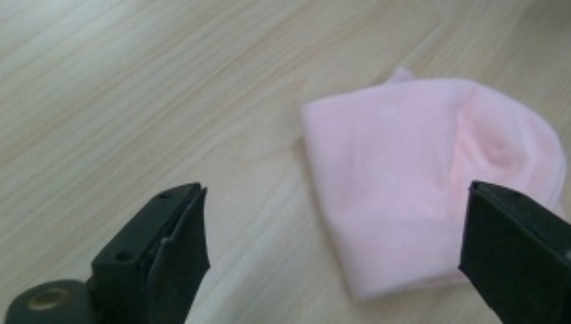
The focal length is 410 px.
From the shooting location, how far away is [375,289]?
149 mm

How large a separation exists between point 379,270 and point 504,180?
0.215ft

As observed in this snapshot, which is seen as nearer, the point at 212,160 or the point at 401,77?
the point at 212,160

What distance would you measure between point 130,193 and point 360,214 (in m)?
0.094

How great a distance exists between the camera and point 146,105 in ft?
0.612

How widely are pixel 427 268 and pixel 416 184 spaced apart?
0.034 m

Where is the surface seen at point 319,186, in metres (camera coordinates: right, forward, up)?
(0.014, 0.166, -0.010)

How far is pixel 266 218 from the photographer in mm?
167

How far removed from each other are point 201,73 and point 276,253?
93 millimetres

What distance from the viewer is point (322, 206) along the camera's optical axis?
165 millimetres

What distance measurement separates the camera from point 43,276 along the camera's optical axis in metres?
0.151

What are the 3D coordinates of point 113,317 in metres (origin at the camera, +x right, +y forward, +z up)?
(-0.029, 0.069, -0.027)

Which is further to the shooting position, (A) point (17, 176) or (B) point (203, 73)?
(B) point (203, 73)

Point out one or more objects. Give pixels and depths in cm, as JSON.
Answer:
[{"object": "pink sock", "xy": [422, 188], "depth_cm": 16.5}]

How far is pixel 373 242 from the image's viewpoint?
0.157 m

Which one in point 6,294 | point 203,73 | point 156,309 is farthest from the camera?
point 203,73

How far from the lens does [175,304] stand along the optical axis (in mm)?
80

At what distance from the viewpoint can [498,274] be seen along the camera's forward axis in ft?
0.271
